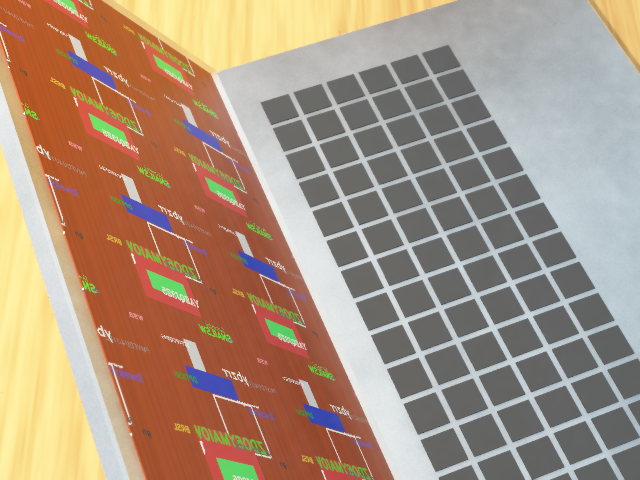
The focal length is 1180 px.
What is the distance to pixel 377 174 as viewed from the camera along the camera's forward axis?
2.001ft

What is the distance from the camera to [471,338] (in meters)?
0.558

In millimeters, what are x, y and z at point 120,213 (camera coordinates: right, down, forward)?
(-75, -10, 445)

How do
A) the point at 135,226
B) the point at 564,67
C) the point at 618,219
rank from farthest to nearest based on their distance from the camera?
1. the point at 564,67
2. the point at 618,219
3. the point at 135,226

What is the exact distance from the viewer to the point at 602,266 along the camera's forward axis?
58.1cm

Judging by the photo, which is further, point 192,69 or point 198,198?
point 192,69

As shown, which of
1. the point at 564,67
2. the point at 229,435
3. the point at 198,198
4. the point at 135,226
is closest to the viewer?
the point at 229,435

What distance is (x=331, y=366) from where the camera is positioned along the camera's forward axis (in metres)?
0.530

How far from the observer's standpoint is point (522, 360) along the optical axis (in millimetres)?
552

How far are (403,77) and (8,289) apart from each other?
237 millimetres

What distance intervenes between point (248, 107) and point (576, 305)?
203 millimetres

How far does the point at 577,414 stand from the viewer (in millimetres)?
537

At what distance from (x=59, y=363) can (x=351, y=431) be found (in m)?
0.153

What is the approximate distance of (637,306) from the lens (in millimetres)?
569

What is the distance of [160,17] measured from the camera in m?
0.686

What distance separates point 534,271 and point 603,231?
1.73 inches

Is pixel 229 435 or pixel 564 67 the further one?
pixel 564 67

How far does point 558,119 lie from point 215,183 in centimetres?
19.8

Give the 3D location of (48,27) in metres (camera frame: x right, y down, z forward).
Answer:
(-0.113, -0.088, 0.493)

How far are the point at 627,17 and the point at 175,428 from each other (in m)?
0.421

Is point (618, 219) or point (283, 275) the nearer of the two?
point (283, 275)

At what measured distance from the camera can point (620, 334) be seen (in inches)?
22.03

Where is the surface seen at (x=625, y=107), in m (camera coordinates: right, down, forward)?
(0.164, -0.071, 0.635)
